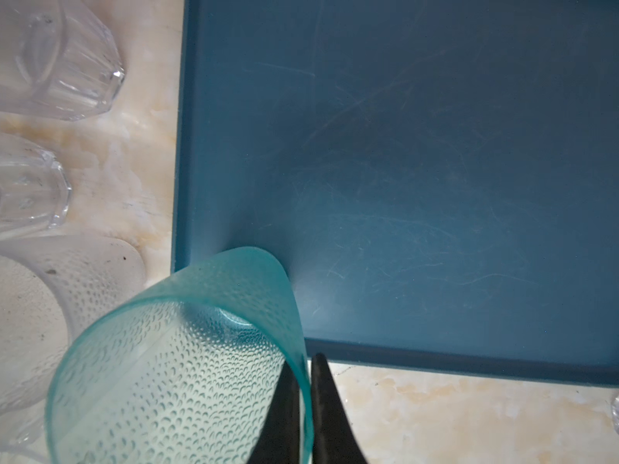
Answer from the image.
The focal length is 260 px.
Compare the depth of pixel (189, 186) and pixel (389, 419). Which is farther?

Probably pixel (389, 419).

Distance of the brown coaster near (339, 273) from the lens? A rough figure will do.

The camera can't see the brown coaster from here.

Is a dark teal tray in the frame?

Yes

